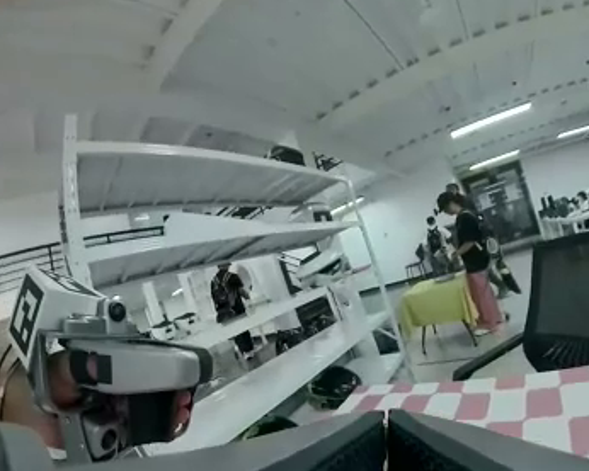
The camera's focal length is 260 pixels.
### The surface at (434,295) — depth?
about 202.8 cm

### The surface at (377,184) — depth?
about 522.2 cm

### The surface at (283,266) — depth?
about 469.2 cm

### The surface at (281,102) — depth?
about 271.6 cm

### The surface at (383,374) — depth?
about 183.3 cm

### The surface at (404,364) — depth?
about 205.4 cm

